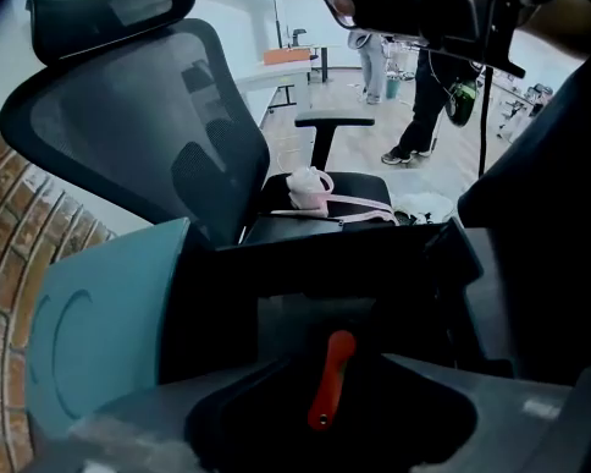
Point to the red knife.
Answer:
(329, 381)

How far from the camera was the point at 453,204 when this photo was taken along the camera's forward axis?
3.028ft

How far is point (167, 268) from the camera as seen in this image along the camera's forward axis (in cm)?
7.7

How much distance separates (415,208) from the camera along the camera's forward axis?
943 millimetres

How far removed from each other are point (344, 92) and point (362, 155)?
1835mm

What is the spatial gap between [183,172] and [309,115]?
16.35 inches

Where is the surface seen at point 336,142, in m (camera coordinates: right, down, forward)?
(0.350, -0.874, 1.602)

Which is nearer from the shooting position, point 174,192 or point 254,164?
point 174,192

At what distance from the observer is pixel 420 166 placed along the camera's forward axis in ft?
4.149

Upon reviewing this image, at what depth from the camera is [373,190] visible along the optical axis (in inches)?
24.31

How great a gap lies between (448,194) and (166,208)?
59.19 inches

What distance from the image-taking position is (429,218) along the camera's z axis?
34.99 inches

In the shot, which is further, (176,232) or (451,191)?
(451,191)

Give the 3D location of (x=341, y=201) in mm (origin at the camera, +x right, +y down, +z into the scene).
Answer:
(147, -119, 592)

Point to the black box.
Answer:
[420,269]

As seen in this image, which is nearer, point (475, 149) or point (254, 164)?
point (254, 164)

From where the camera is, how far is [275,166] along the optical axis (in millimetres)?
1532

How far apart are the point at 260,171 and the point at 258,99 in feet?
6.017

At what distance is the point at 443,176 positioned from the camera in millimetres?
1145
